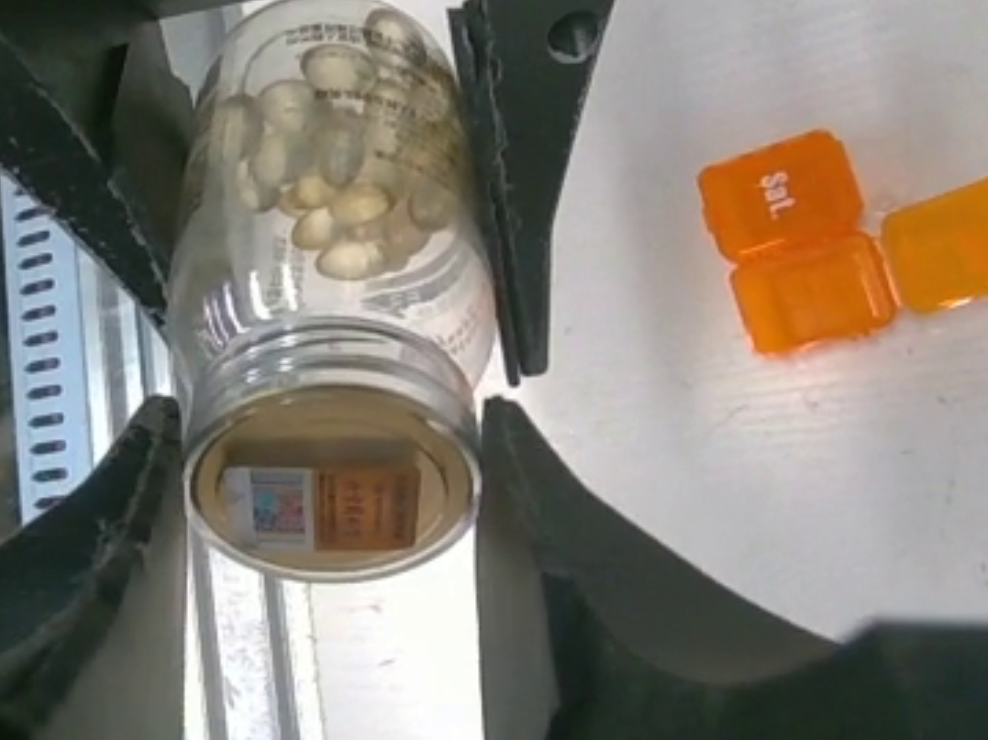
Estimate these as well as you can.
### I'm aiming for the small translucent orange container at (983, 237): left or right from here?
right

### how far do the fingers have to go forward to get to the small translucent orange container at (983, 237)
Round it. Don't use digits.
ten centimetres

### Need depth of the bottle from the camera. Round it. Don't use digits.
fourteen centimetres

